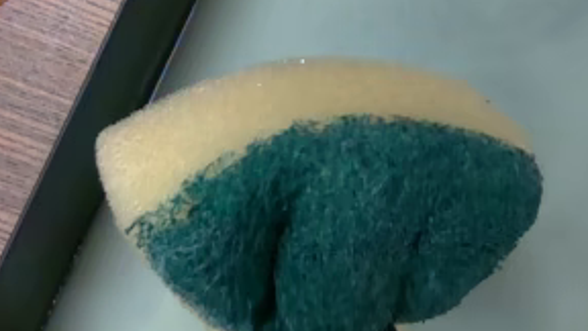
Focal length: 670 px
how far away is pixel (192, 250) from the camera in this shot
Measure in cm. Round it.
8 cm

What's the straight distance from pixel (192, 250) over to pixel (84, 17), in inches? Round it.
6 in

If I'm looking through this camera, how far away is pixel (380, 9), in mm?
193 mm

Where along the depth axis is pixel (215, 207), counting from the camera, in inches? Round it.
3 in

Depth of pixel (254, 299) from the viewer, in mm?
79 mm

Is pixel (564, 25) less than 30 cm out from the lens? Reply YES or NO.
YES

